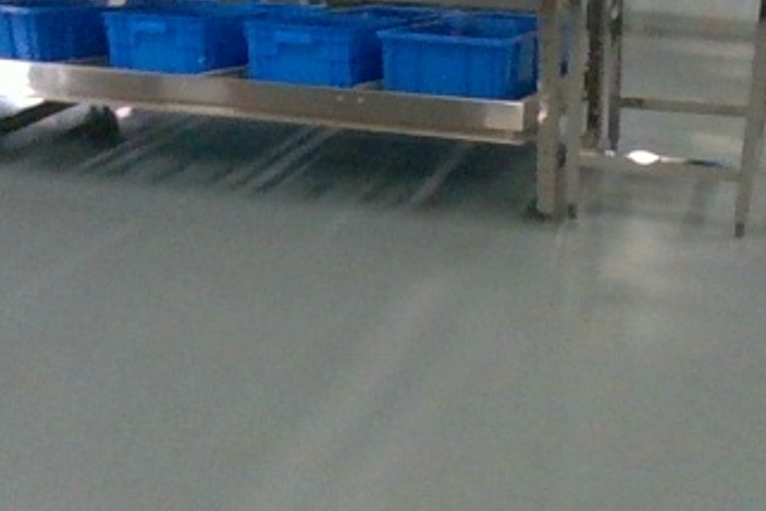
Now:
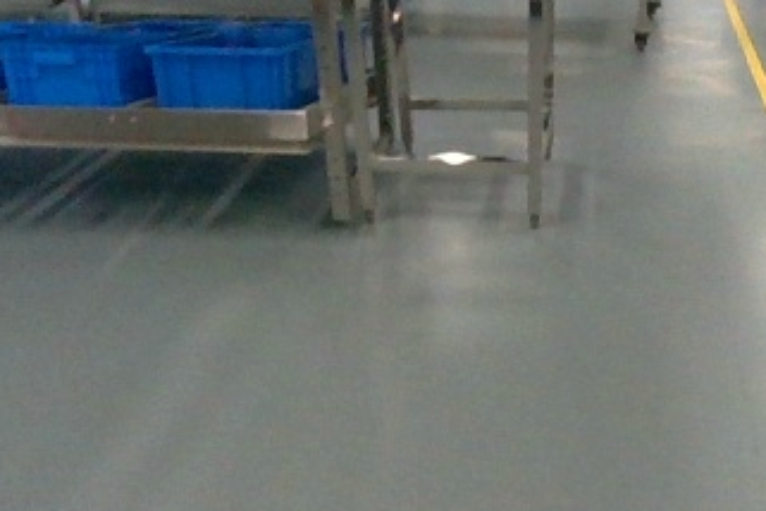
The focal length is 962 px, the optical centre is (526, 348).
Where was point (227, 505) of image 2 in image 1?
[422, 482]
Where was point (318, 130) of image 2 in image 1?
[533, 122]
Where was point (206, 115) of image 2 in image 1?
[427, 101]
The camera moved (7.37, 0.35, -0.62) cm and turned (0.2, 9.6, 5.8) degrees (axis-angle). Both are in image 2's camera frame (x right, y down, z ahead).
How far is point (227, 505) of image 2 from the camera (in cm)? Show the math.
In image 1: (422, 482)
Lens distortion: small
Corrected for the turn = (422, 482) rotated by (-0.2, -9.6, -5.8) degrees = (269, 508)
Shift in x = 269 - 227 = 42 px
Pixels from centre = 269 - 526 = -257 px
Depth = (focal length * move right - pixels from centre * move ahead) / shift = (962 * 7.37 - (-257) * (-0.62)) / 42 = (7089.94 - 159.34) / 42 = 6930.6 / 42 = 165.0 cm
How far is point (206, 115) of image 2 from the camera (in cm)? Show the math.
In image 1: (427, 101)
Lens distortion: small
Corrected for the turn = (427, 101) rotated by (-0.2, -9.6, -5.8) degrees = (235, 116)
Shift in x = 235 - 206 = 29 px
Pixels from centre = 235 - 526 = -291 px
Depth = (focal length * move right - pixels from centre * move ahead) / shift = (962 * 7.37 - (-291) * (-0.62)) / 29 = (7089.94 - 180.42) / 29 = 6909.52 / 29 = 238.3 cm
